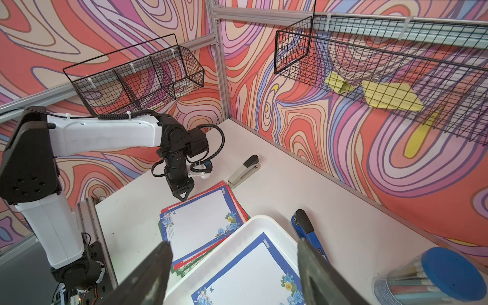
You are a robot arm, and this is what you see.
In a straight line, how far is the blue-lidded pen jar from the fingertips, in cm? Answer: Approx. 38.8 cm.
